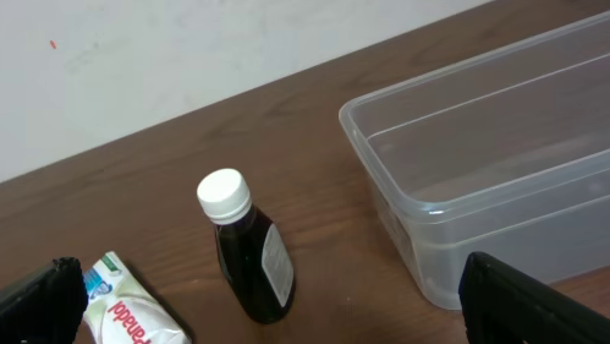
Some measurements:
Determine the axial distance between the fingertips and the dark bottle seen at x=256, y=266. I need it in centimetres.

Still 11.9 cm.

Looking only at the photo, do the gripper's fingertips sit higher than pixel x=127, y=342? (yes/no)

Yes.

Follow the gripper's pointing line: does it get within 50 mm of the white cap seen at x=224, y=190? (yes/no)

no

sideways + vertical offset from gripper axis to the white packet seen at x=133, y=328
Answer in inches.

Move 3.5 in left and 6.6 in down.

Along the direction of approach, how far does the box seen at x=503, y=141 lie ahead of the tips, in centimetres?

About 22.9 cm.

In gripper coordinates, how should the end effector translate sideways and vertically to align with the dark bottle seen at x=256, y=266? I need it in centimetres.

Go 0.4 cm left and 11.4 cm down.

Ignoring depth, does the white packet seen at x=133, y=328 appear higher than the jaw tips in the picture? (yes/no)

No.

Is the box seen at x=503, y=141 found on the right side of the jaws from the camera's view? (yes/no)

yes

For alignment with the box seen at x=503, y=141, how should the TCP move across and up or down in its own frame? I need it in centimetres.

Go 20.4 cm right and 8.1 cm down.

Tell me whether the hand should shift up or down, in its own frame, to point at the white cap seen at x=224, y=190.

It's down.

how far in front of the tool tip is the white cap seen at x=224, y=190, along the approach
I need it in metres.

Something like 0.127 m.

